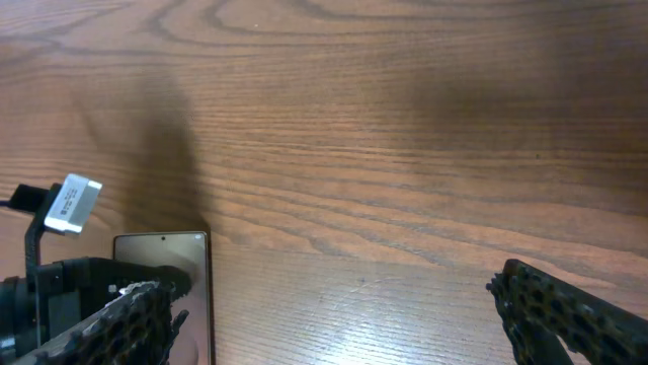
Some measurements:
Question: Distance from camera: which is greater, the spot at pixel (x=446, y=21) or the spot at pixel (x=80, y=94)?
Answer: The spot at pixel (x=80, y=94).

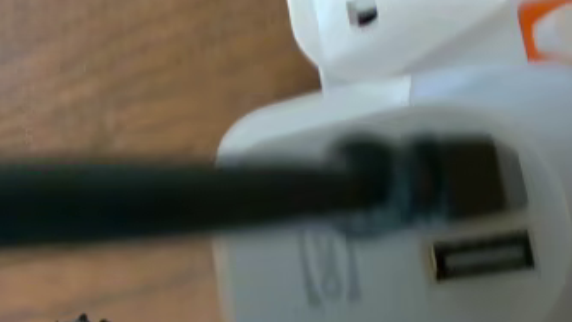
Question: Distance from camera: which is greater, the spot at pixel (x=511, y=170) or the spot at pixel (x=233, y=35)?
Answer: The spot at pixel (x=233, y=35).

